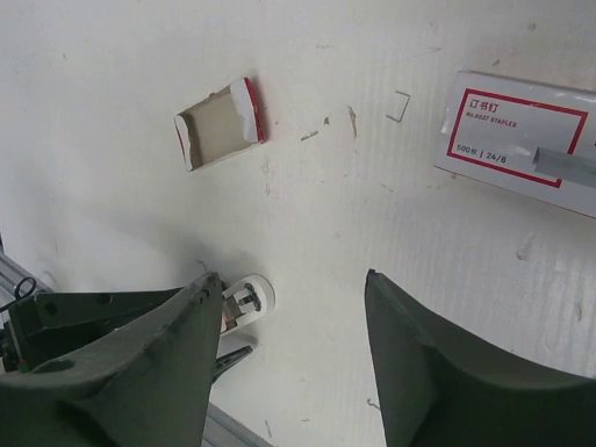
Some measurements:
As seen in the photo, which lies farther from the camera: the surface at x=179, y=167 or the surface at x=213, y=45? the surface at x=179, y=167
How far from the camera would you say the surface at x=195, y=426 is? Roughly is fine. 11 cm
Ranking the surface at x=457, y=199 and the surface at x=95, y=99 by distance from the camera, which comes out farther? the surface at x=95, y=99
